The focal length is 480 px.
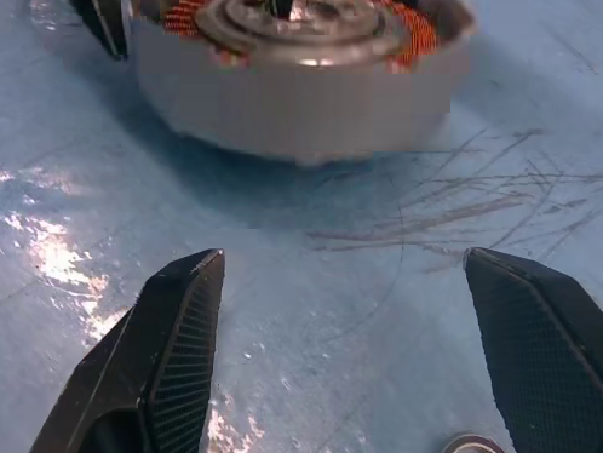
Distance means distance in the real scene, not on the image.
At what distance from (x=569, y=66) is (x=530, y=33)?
25mm

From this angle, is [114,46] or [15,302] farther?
[114,46]

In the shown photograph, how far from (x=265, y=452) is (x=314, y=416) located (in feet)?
0.05

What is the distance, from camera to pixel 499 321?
91 mm

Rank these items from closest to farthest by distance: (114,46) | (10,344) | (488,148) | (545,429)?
1. (545,429)
2. (10,344)
3. (114,46)
4. (488,148)

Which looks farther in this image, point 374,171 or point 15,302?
point 374,171

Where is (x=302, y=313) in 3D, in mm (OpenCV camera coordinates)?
(0, 23, 128)

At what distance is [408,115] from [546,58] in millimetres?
125

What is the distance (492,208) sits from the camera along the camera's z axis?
0.524 feet

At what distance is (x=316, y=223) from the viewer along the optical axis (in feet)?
0.47

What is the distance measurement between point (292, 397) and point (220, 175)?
0.225 ft

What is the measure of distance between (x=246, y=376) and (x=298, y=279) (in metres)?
0.03

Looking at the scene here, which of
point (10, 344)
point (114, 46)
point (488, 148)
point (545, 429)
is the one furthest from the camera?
point (488, 148)

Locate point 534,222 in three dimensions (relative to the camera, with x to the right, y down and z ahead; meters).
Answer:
(0.078, -0.001, 0.160)

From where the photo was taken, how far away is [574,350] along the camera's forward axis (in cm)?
6.8

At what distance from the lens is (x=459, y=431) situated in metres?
0.12

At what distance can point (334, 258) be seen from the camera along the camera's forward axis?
5.46 inches

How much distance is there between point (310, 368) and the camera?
0.398 feet

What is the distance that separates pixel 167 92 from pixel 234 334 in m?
0.07

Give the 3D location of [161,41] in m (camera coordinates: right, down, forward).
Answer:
(-0.037, -0.049, 0.124)

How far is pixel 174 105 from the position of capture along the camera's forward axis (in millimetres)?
130

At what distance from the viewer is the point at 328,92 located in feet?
0.40

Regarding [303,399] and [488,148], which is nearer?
[303,399]
